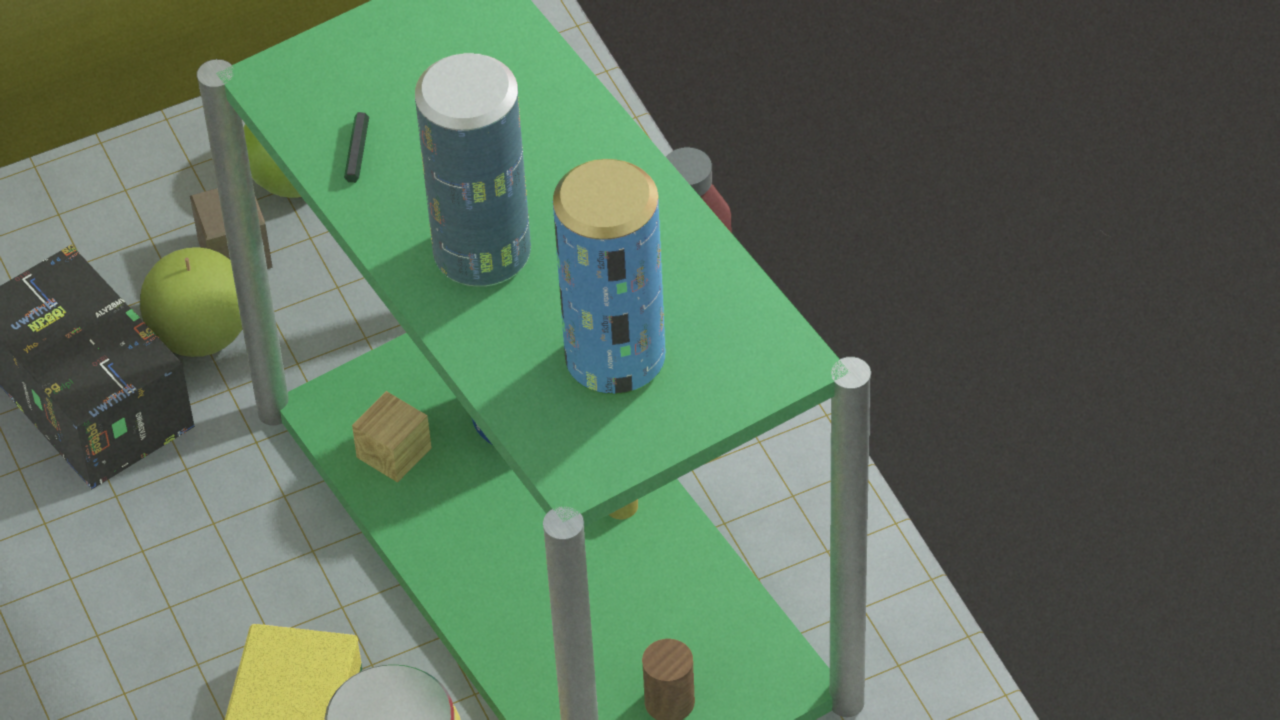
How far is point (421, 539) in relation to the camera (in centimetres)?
239.7

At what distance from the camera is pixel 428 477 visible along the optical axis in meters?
2.426

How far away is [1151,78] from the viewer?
3700 millimetres

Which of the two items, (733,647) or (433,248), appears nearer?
(433,248)

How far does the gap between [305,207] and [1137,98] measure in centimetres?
130.2

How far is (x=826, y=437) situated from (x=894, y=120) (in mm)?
1261

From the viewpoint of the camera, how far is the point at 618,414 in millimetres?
2073

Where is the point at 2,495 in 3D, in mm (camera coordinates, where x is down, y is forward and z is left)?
(84, 2445, 393)

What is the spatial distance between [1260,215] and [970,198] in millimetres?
262

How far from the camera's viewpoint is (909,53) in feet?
12.238

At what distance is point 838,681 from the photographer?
2296 mm

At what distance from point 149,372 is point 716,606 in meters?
0.377

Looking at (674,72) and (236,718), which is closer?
(236,718)

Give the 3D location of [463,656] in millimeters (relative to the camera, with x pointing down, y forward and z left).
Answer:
(175, 2343, 104)

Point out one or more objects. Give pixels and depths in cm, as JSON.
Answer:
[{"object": "cylinder", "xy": [668, 680], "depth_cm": 227.5}, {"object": "cube", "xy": [391, 436], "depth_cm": 240.6}]

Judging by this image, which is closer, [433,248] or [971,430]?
[433,248]

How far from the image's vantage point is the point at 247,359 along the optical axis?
2.506 m

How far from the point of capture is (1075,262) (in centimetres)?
356.3
